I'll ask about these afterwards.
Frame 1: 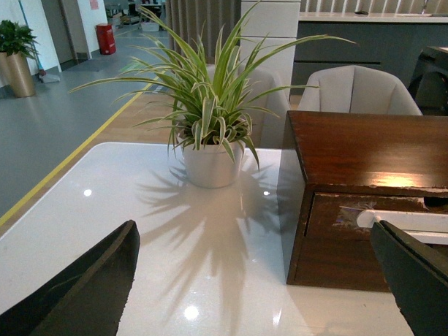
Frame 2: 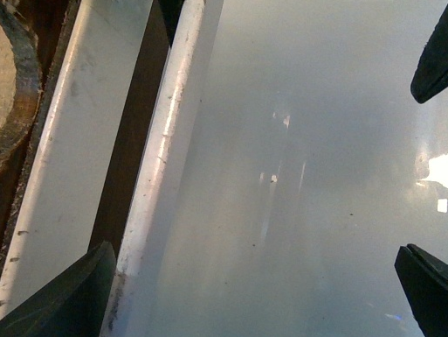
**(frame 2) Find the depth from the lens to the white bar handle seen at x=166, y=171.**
8.7 cm

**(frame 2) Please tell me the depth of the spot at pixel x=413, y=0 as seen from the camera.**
25.3 cm

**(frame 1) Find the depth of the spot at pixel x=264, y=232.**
59.3 cm

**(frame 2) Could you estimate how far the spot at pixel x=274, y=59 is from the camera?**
28.1 cm

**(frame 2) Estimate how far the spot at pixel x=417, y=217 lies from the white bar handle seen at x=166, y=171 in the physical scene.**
19.4 cm

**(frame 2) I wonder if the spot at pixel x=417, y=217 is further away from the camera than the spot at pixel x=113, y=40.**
Yes

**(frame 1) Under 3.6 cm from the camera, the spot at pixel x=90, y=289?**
No

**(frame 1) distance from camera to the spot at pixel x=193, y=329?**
41.8 cm

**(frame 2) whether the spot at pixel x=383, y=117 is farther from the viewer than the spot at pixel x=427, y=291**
Yes

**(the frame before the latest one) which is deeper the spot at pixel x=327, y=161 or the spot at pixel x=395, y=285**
The spot at pixel x=327, y=161

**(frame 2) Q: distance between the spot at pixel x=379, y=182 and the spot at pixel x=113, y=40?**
19.3 cm

